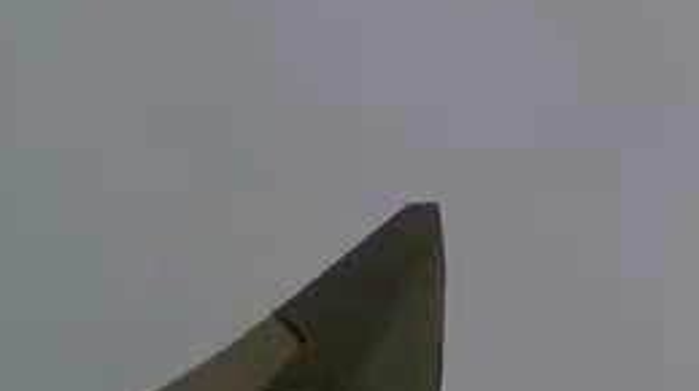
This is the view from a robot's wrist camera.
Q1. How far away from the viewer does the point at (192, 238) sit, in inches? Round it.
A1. 9 inches.

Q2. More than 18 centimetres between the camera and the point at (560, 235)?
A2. Yes.

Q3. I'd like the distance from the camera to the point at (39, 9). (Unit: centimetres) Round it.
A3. 23 centimetres.

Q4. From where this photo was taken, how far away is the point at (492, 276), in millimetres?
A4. 232 millimetres.

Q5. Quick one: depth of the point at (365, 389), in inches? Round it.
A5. 3 inches.

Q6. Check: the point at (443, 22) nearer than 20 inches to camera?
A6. Yes.

